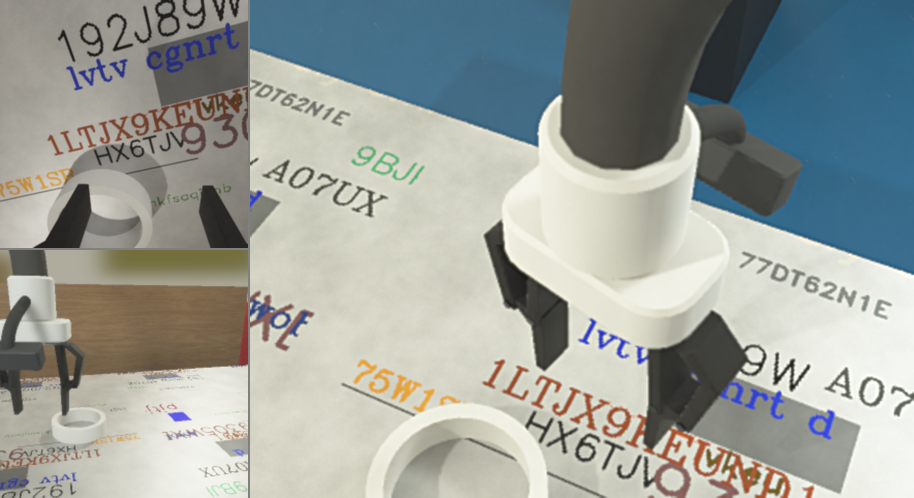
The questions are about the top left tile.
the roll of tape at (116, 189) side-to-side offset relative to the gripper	Left: 0.9 in
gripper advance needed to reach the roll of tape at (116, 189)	1.6 in
